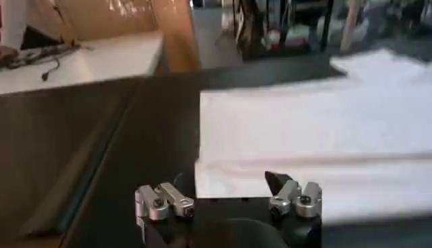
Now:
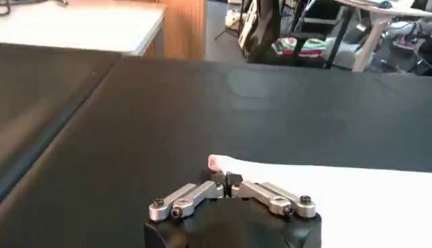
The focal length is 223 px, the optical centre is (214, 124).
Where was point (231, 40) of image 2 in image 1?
[229, 42]
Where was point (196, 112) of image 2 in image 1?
[190, 106]
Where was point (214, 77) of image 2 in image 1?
[201, 82]
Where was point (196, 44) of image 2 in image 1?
[192, 57]
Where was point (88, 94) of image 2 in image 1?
[126, 108]
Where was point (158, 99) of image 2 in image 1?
[167, 103]
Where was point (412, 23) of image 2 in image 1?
out of view
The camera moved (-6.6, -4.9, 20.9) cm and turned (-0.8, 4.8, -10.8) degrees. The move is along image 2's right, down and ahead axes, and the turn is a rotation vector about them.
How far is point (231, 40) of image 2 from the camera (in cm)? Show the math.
In image 1: (229, 42)
Lens distortion: small
Without the rotation = (229, 42) rotated by (0.8, -4.8, 10.8) degrees = (226, 41)
Parallax in x = 226 − 231 = -5 px, too small to triangulate
Estimated depth ≈ 331.6 cm
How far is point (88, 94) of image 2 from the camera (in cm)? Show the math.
In image 1: (126, 108)
Lens distortion: small
Without the rotation = (126, 108) rotated by (0.8, -4.8, 10.8) degrees = (109, 86)
Parallax in x = 109 − 88 = 21 px
Pixels from centre = 109 − 214 = -105 px
Depth = (focal length × move right − pixels from centre × move ahead) ÷ parallax = (223 × (-6.6) − (-105) × 20.9) ÷ 21 = (-1471.8 − (-2194.5)) ÷ 21 = 722.7 ÷ 21 = 34.4 cm
